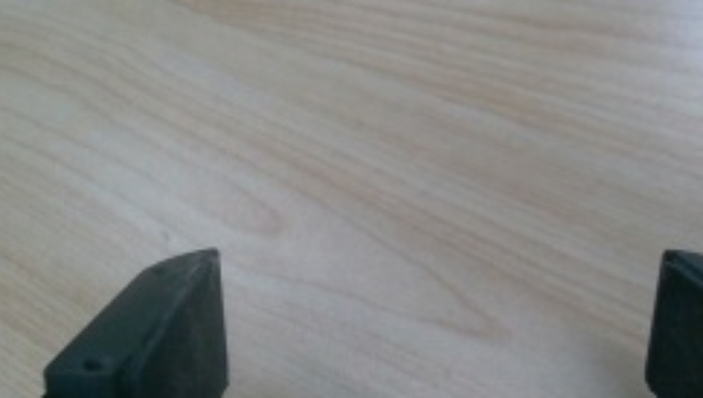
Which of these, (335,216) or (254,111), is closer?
(335,216)

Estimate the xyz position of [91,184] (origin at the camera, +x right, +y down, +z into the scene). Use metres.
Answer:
(-0.058, -0.003, 0.146)

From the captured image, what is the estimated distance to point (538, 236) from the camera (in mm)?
122

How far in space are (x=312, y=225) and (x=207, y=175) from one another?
2.8cm

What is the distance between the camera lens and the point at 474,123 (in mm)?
141

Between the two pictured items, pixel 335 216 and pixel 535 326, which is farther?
pixel 335 216

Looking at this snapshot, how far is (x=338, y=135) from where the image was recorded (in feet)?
0.474

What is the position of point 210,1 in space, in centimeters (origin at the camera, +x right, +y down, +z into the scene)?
(-3.8, -5.3, 18.0)

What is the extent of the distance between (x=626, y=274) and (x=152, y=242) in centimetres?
9.5

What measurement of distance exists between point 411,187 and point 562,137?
3.5cm

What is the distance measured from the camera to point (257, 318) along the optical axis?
120mm

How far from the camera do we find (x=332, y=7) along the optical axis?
172 millimetres

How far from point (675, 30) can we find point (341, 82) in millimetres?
81

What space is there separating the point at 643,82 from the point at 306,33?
8.3 cm

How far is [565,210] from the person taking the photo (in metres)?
0.124

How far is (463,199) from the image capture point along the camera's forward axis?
0.425ft

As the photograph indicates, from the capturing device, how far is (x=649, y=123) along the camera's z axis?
0.135 m

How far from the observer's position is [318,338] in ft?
0.379

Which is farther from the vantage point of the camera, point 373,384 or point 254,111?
point 254,111

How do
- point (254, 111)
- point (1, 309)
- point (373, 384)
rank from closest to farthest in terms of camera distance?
point (373, 384)
point (1, 309)
point (254, 111)

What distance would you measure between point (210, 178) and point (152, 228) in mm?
16

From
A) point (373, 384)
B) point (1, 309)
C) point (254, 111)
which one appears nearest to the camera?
point (373, 384)

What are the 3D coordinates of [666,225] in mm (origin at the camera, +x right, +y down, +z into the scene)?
(61, 5, 119)
